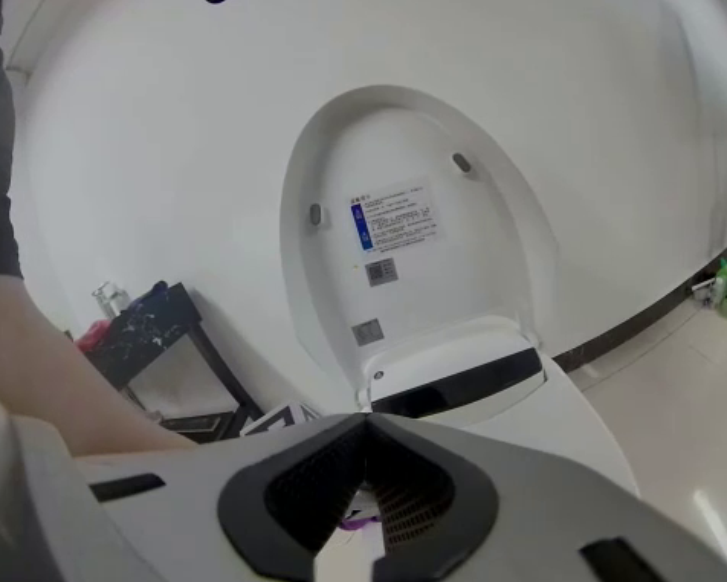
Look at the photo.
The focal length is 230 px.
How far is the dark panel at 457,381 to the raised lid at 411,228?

26.7 centimetres

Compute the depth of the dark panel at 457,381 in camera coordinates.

35.3 centimetres

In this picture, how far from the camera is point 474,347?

39.1 centimetres

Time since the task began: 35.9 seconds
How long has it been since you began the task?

It has been 35.9 seconds since the task began.

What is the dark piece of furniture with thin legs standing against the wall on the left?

It looks like a small black stand or stool with things on top.

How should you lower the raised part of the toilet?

Hold it by its edge and lower it slowly so that it doesn't slam.

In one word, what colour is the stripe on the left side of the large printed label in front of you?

Blue

